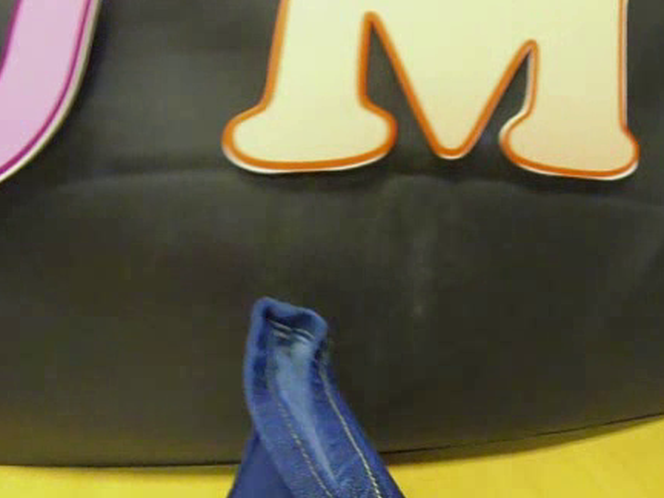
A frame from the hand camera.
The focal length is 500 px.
| the spot at [291, 69] depth value | 31.8 centimetres |
| depth of the spot at [125, 269] | 35.1 centimetres |
| nearest to cam (the spot at [100, 489]|the spot at [212, 148]) | The spot at [212, 148] |
